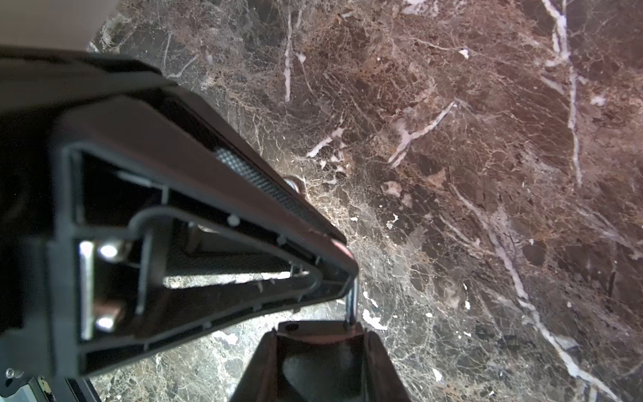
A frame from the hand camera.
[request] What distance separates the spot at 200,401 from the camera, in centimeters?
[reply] 21.7 centimeters.
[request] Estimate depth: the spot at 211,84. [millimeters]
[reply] 252 millimeters.
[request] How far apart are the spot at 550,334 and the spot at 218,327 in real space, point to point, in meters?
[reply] 0.228 meters.
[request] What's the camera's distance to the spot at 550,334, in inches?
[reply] 7.0 inches.
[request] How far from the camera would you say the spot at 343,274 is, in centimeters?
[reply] 8.8 centimeters.
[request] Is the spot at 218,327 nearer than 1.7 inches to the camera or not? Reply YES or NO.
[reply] NO.
